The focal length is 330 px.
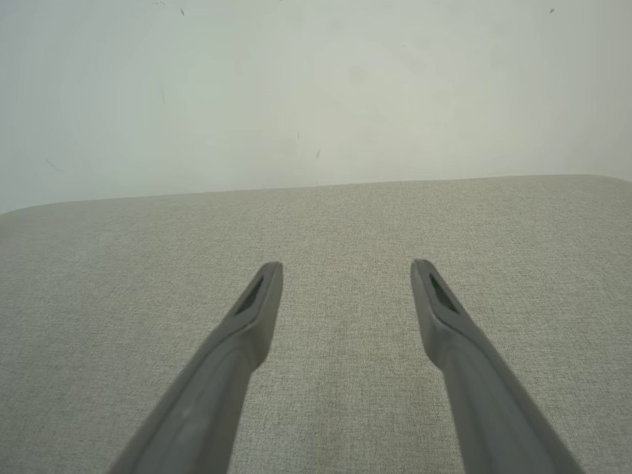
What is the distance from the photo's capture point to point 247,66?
57.4cm

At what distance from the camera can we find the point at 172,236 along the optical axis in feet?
1.257

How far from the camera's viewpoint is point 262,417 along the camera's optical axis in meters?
0.193

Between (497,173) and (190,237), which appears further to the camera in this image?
(497,173)

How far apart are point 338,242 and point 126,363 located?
0.647 feet

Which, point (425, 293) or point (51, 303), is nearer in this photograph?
point (425, 293)

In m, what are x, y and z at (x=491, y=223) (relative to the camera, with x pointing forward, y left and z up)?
(0.313, -0.180, 0.015)

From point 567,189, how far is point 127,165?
778 mm

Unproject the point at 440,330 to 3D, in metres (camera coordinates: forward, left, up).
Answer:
(0.078, -0.032, -0.024)

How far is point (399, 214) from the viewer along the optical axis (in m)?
0.355

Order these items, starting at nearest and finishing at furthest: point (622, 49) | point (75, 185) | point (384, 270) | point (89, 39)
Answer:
point (384, 270) < point (622, 49) < point (89, 39) < point (75, 185)

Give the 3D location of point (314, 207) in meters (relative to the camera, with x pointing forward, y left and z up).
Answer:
(0.404, 0.001, 0.037)

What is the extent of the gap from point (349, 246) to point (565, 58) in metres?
0.480

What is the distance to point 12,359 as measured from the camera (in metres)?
0.265

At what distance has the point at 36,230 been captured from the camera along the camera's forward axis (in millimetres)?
468

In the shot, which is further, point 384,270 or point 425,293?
point 384,270

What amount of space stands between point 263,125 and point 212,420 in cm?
60.7

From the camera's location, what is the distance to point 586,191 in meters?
0.365

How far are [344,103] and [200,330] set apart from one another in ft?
1.499

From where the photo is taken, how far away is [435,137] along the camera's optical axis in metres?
0.564

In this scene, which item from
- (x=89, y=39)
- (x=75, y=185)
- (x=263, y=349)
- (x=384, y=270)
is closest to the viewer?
(x=263, y=349)

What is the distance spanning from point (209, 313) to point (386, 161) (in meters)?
0.448

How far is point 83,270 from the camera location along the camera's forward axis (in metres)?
0.350
